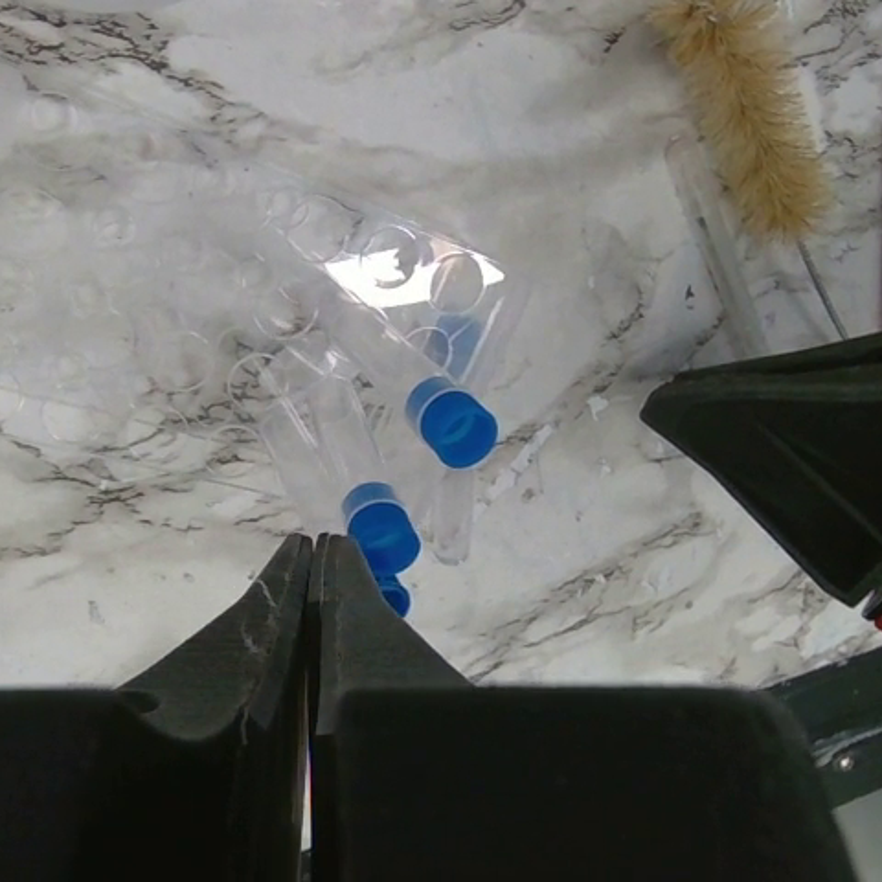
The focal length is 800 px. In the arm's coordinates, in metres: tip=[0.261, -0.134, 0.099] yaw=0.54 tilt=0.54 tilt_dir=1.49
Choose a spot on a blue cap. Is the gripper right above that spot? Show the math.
Blue cap: at (452, 421)
Going straight down, the gripper lands at: (229, 395)
Error right in the image ~ 0.026 m
Error up in the image ~ 0.023 m (measured parallel to the ground, though from here the point appears below the landing spot)
Image right, in the arm's axes = (cos(yaw), sin(yaw)) = (cos(0.54), sin(0.54)) = (0.858, 0.514)
Image up, in the arm's axes = (-sin(yaw), cos(yaw)) = (-0.514, 0.858)
Move = error right * image right + error up * image up = 0.026 * (0.858, 0.514) + 0.023 * (-0.514, 0.858) = (0.010, 0.033) m
Target = tip + move = (0.261, -0.134) + (0.010, 0.033) = (0.271, -0.101) m
Distance to move = sqrt(0.010**2 + 0.033**2) = 0.034 m
Lined up (within 0.02 m)? 0.034 >= 0.02, so no
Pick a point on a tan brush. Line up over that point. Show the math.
Tan brush: at (734, 90)
Going straight down, the gripper lands at: (229, 395)
Error right in the image ~ 0.145 m
Error up in the image ~ 0.078 m
Image right, in the arm's axes = (cos(yaw), sin(yaw)) = (cos(0.54), sin(0.54)) = (0.858, 0.514)
Image up, in the arm's axes = (-sin(yaw), cos(yaw)) = (-0.514, 0.858)
Move = error right * image right + error up * image up = 0.145 * (0.858, 0.514) + 0.078 * (-0.514, 0.858) = (0.084, 0.141) m
Target = tip + move = (0.261, -0.134) + (0.084, 0.141) = (0.345, 0.007) m
Distance to move = sqrt(0.084**2 + 0.141**2) = 0.164 m
Lined up to begin with (within 0.02 m)? 0.164 >= 0.02, so no
